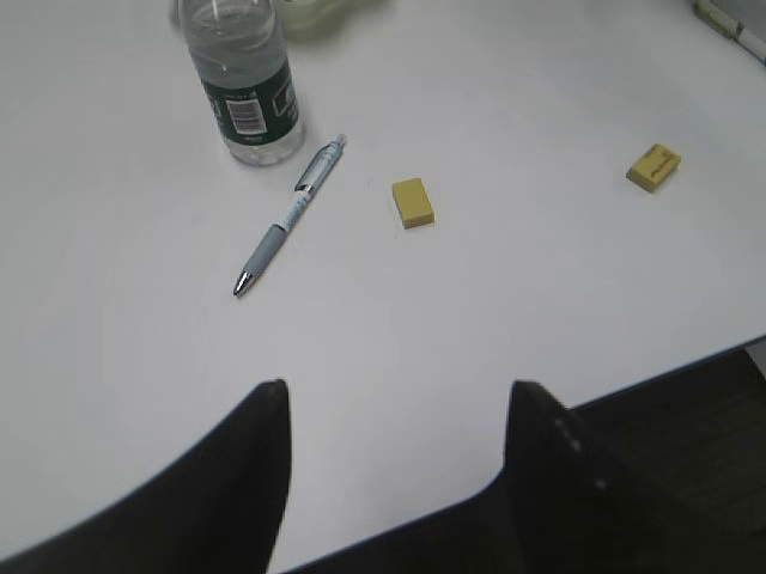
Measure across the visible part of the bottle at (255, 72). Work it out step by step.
Physical size ≈ 5.5 cm
Endpoints: (205, 88), (288, 63)
Apparent size = √((288 - 205)² + (88 - 63)²) = 87 px
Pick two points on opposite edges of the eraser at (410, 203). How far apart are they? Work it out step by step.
Physical size ≈ 2.0 cm
Endpoints: (399, 207), (427, 198)
Apparent size = √((427 - 399)² + (207 - 198)²) = 29 px
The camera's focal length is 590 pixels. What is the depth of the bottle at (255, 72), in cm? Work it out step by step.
Depth = focal length × physical size / apparent size = 590 × 5.5 / 87 = 37.3 cm
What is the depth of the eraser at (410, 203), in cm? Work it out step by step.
Depth = focal length × physical size / apparent size = 590 × 2.0 / 29 = 40.7 cm
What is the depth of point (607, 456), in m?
0.088
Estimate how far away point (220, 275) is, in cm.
38.9
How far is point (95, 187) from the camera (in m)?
0.429
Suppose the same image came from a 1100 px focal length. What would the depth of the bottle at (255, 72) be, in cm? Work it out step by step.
Depth = focal length × physical size / apparent size = 1100 × 5.5 / 87 = 69.5 cm
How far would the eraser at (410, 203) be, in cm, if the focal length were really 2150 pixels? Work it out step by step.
Depth = focal length × physical size / apparent size = 2150 × 2.0 / 29 = 148.3 cm
